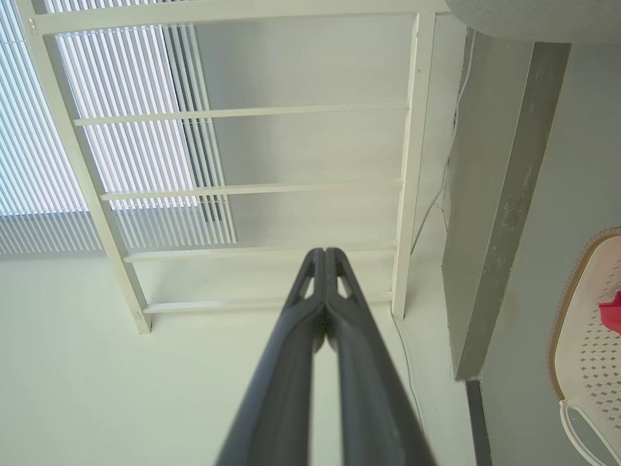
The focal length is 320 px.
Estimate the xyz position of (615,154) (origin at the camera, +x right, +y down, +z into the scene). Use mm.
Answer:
(481, -124, 475)

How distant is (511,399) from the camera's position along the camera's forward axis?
80.3 cm

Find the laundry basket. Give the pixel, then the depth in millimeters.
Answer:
(613, 382), 433 millimeters

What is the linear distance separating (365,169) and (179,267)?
71.7 cm

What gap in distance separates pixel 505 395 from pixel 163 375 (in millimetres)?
1008

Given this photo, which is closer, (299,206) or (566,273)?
(566,273)

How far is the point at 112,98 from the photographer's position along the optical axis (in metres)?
0.797

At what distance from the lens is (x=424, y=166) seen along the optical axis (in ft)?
3.233

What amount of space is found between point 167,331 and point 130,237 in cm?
33.0

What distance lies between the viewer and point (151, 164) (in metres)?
0.883

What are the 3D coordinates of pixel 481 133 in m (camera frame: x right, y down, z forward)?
(0.416, -0.242, 0.756)

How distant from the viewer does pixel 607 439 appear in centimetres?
38.4

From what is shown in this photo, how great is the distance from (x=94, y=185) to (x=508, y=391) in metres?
1.214

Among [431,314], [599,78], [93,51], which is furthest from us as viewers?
[431,314]

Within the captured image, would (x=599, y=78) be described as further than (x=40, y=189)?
No

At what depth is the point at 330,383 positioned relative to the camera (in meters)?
0.968

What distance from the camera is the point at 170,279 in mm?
1089

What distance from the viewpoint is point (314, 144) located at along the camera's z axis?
101.7 centimetres
